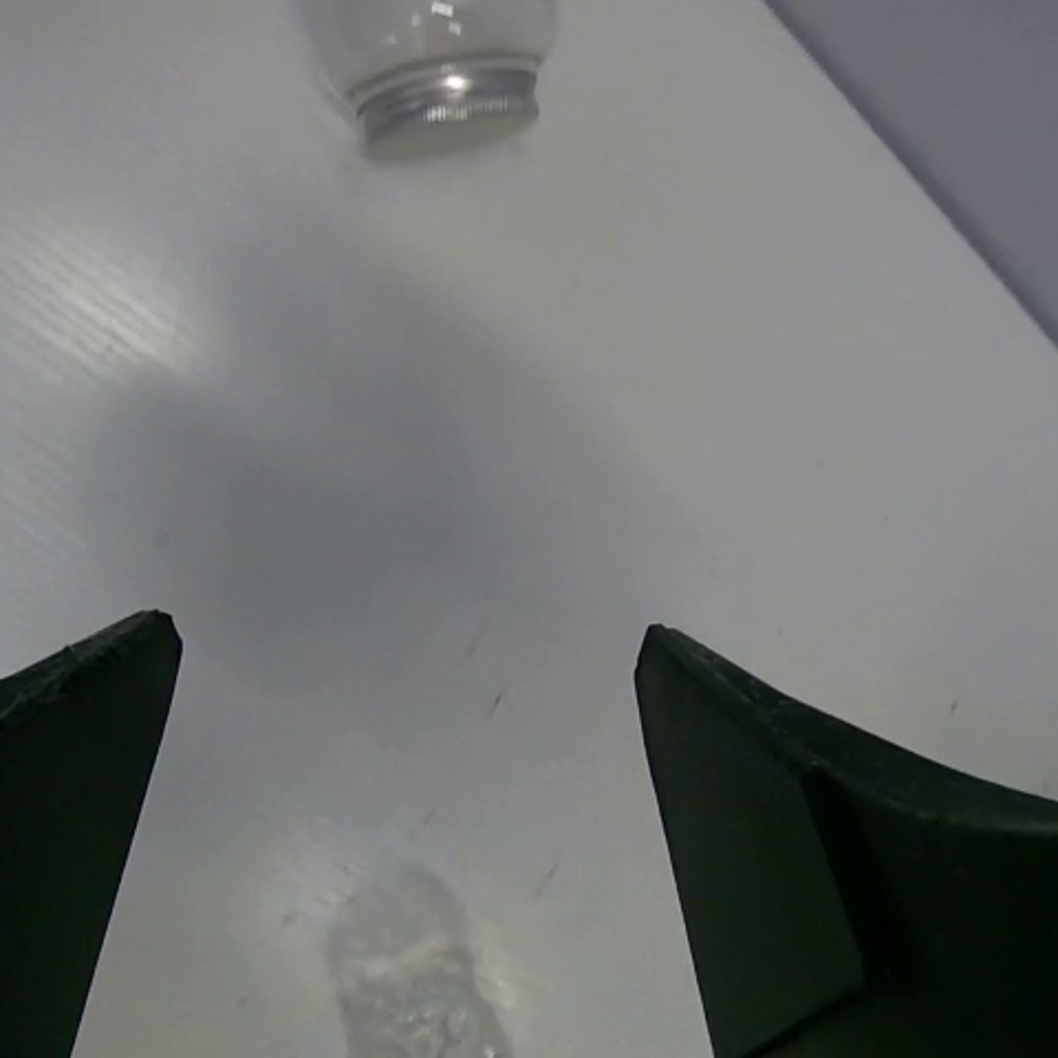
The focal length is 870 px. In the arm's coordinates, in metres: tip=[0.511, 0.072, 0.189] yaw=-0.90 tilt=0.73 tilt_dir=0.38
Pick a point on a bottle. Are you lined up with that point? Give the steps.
Bottle: at (435, 76)
Where the gripper would land if lowered vertically: (305, 497)
Gap right in the picture ≈ 0.046 m
Gap up in the picture ≈ 0.141 m
Picture right, in the arm's axes = (cos(yaw), sin(yaw)) = (cos(-0.90), sin(-0.90)) = (0.622, -0.783)
Picture up, in the arm's axes = (-sin(yaw), cos(yaw)) = (0.783, 0.622)
Move = gap right · picture right + gap up · picture up = 0.046 · (0.622, -0.783) + 0.141 · (0.783, 0.622) = (0.139, 0.052) m
Target = tip + move = (0.511, 0.072) + (0.139, 0.052) = (0.650, 0.124) m
Distance to move = √(0.139² + 0.052²) = 0.148 m
Lined up (within 0.02 m)? 0.148 ≥ 0.02, so no
